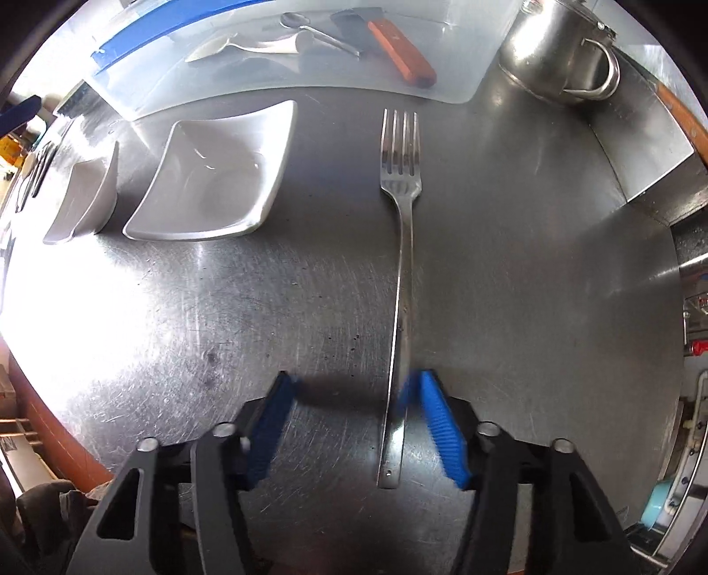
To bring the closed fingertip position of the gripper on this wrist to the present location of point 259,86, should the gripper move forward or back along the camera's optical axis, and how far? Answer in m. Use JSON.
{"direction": "forward", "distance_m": 0.030}

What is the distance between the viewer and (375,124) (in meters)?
0.151

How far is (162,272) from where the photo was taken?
0.135m

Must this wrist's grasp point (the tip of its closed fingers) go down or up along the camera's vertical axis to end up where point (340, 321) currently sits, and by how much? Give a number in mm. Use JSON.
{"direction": "up", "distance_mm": 28}

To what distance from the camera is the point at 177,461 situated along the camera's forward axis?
6.1cm

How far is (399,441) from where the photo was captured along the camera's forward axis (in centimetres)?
12.3

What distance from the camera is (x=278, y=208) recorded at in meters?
0.141

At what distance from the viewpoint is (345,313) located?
0.134 metres

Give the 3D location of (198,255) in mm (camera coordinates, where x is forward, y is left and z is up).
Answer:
(137, 88, 27)

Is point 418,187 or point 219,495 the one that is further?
point 418,187

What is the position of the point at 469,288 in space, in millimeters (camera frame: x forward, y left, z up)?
(136, -62, 8)

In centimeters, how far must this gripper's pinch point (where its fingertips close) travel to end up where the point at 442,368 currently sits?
4.4

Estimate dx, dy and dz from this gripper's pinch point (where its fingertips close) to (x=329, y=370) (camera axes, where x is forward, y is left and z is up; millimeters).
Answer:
(0, 13, 4)

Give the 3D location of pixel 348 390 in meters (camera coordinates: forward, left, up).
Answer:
(0.129, 0.002, -0.043)

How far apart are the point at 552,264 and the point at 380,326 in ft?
0.391

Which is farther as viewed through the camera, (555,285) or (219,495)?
(555,285)

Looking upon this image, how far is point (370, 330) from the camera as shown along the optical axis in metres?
0.133

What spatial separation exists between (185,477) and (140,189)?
195 mm

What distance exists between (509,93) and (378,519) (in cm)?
34.2

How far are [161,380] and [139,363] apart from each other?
0.022m

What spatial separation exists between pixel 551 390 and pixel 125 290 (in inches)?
10.90

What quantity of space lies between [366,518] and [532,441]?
10.9 centimetres

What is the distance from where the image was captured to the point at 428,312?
0.134 meters

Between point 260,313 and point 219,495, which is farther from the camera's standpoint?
point 260,313

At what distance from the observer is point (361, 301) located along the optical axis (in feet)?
0.441
